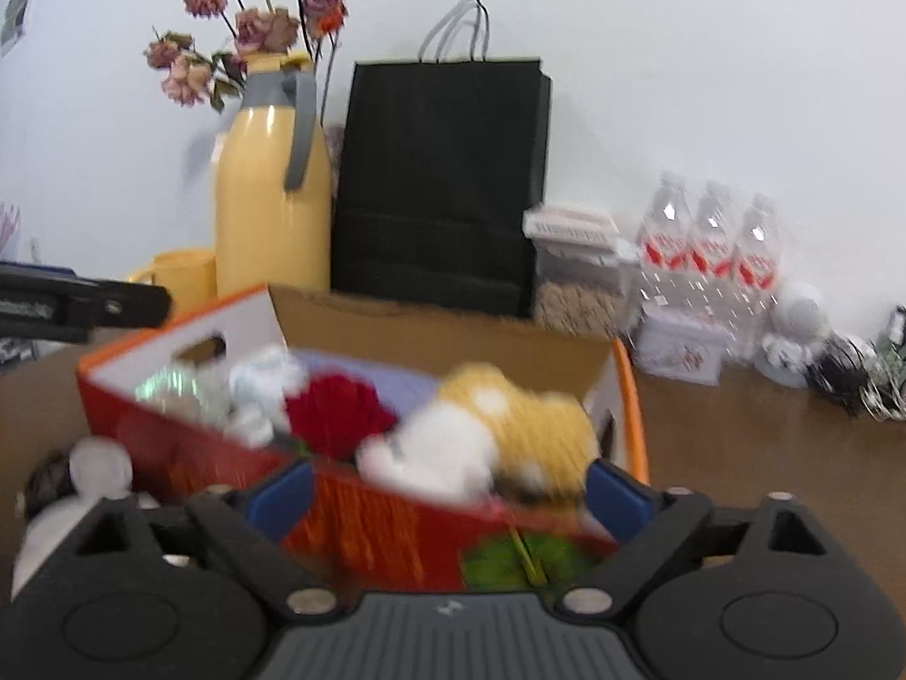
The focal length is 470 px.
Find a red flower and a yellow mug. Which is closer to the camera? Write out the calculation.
Red flower: at (337, 411), depth ≈ 23.6 cm
Yellow mug: at (186, 271), depth ≈ 48.8 cm
Depths: 23.6 < 48.8
Closer: red flower
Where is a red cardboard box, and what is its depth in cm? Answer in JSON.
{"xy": [364, 536], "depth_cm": 19.1}
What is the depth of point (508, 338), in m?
0.382
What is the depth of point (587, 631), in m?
0.049
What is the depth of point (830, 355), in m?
0.481
